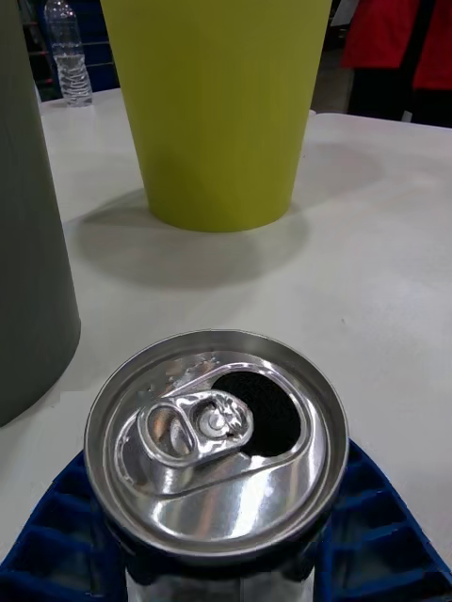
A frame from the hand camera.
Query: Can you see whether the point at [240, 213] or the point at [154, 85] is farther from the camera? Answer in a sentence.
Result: Between the point at [240, 213] and the point at [154, 85], the object deeper in the scene is the point at [240, 213].
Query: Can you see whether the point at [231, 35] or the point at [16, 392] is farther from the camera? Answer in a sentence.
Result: Between the point at [231, 35] and the point at [16, 392], the object deeper in the scene is the point at [231, 35].
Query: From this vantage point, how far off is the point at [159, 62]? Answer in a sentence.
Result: By my estimate, the point at [159, 62] is 26.5 cm from the camera.
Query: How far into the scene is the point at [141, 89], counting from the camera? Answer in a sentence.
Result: Measured from the camera, the point at [141, 89] is 28.8 cm away.
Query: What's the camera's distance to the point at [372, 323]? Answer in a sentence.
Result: Relative to the camera, the point at [372, 323] sits at a depth of 25.2 cm.
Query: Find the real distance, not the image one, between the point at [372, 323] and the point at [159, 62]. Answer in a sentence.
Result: A string stretched from the point at [372, 323] to the point at [159, 62] would measure 23.9 cm.
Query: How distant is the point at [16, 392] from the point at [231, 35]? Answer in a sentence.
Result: Between the point at [231, 35] and the point at [16, 392], the distance is 25.9 cm.
